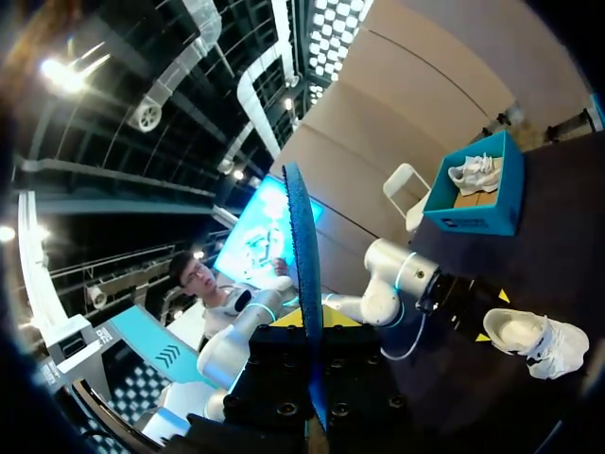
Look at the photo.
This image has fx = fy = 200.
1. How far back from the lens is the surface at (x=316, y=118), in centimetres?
From the viewpoint of this photo, the surface at (x=316, y=118) is 192.8 centimetres away.
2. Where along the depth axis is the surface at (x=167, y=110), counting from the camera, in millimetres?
The surface at (x=167, y=110) appears at a camera distance of 2791 millimetres.
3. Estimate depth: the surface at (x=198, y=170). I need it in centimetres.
From where the picture was taken, the surface at (x=198, y=170) is about 521.6 centimetres away.
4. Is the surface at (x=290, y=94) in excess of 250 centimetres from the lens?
Yep
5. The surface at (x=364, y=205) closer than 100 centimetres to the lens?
Nope
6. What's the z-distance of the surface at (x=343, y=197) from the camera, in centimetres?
The estimated depth of the surface at (x=343, y=197) from the camera is 204.6 centimetres.
